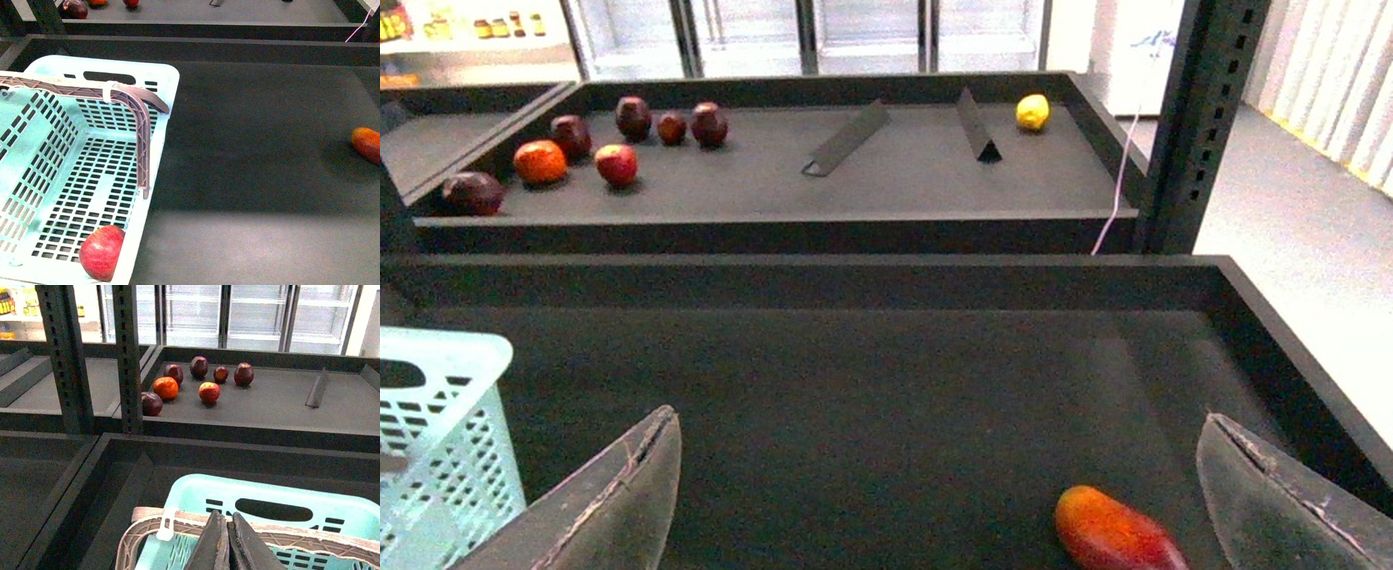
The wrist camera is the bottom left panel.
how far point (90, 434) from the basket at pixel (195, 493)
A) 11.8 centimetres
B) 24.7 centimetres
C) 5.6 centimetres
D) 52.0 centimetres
D
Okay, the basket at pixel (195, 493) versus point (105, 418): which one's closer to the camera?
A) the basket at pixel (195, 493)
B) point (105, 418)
A
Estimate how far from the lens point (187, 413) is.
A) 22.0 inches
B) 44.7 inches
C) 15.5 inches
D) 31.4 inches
B
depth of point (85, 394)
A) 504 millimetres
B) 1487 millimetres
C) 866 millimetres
C
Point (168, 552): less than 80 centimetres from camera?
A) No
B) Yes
B
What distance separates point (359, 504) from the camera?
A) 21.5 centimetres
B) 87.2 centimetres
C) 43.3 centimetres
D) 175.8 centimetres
C
